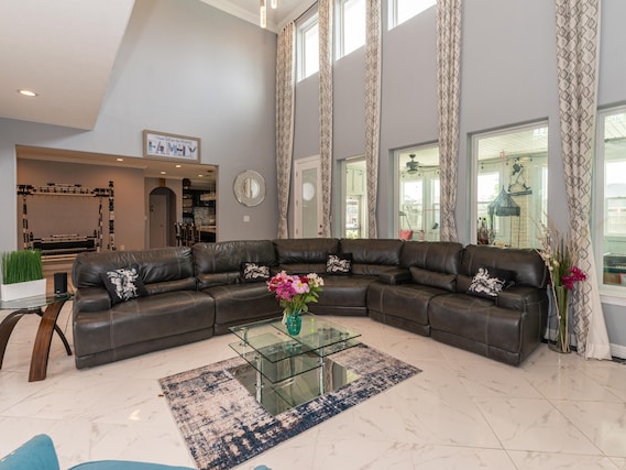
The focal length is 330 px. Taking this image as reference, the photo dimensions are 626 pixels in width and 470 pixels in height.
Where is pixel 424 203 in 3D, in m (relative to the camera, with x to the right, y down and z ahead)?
(1.66, -0.47, 4.90)

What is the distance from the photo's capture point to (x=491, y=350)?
9.58ft

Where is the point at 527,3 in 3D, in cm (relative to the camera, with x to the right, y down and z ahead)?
(231, -248, 349)

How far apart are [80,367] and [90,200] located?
702 centimetres

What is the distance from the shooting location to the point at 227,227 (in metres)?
6.62

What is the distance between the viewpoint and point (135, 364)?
3.00 meters

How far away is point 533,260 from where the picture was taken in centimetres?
325

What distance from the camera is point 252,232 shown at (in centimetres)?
697

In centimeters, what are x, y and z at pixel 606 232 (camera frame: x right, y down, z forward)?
(288, -2, 315)

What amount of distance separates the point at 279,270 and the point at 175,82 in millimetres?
3896

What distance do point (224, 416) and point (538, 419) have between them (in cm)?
203

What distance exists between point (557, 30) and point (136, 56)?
5.78 meters

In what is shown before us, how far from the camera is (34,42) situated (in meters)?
2.55

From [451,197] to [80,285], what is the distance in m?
4.32

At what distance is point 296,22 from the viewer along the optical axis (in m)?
6.63

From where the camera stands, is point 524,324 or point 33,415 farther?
point 524,324

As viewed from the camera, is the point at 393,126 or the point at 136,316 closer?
the point at 136,316

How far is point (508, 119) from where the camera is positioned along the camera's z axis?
12.2 feet

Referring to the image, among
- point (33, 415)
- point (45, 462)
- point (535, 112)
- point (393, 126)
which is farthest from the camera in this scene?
point (393, 126)

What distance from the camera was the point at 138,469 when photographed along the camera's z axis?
3.86 feet

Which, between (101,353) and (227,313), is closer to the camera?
(101,353)

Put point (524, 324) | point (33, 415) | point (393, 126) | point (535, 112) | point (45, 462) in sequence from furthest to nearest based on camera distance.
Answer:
point (393, 126)
point (535, 112)
point (524, 324)
point (33, 415)
point (45, 462)

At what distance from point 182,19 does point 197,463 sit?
6.65 meters
